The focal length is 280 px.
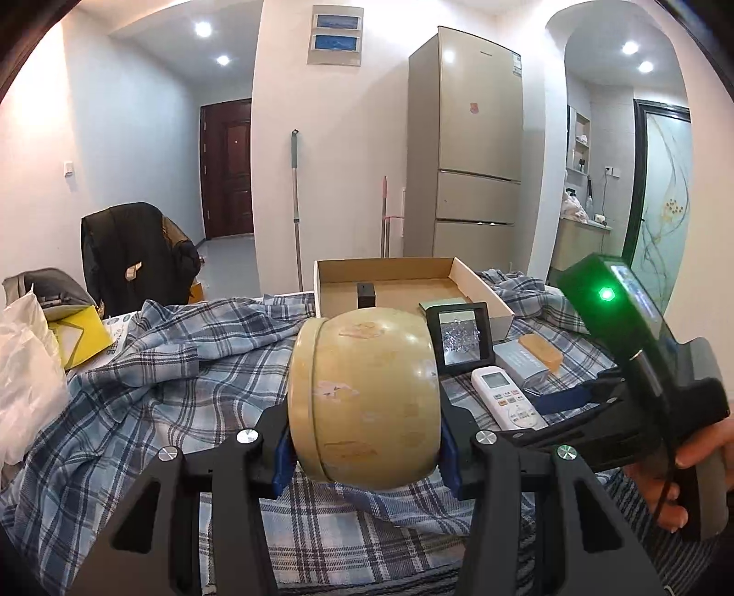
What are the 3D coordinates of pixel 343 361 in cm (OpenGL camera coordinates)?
(-0.7, -1.5, -8.3)

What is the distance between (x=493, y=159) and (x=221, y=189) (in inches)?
149.45

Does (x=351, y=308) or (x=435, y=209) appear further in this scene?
(x=435, y=209)

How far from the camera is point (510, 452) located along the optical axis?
2.51 inches

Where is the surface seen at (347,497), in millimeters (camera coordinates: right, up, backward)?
(-12, -118, -148)

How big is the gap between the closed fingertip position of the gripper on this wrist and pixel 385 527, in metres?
0.105

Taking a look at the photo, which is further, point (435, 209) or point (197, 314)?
point (435, 209)

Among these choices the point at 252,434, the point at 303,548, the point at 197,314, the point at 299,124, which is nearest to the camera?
the point at 252,434

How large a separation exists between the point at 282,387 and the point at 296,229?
1496 mm

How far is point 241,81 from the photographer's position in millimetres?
2777

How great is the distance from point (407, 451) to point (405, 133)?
182.0 cm

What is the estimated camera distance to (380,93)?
1.335 metres

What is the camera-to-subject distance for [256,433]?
75 mm

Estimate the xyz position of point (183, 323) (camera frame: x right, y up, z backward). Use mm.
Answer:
(-227, -18, -297)

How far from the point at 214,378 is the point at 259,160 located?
1.543 meters

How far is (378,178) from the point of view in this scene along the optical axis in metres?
1.586

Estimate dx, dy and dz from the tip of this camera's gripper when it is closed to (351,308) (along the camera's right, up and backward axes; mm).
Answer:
(-21, 36, -258)

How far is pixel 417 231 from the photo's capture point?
5.109 ft

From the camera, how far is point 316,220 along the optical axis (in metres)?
1.624

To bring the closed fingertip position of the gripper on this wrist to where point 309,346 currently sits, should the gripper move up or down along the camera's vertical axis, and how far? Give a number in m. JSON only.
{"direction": "up", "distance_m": 0.023}

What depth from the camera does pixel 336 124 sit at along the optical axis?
4.548ft

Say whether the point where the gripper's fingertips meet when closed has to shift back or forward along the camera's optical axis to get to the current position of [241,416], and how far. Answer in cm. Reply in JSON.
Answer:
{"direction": "forward", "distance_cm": 7.0}

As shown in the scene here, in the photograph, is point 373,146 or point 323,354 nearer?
point 323,354

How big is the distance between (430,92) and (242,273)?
222.3 centimetres

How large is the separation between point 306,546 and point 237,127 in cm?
450.4

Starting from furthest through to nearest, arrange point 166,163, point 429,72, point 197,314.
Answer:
point 166,163
point 429,72
point 197,314

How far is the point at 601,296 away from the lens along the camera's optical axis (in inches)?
3.89
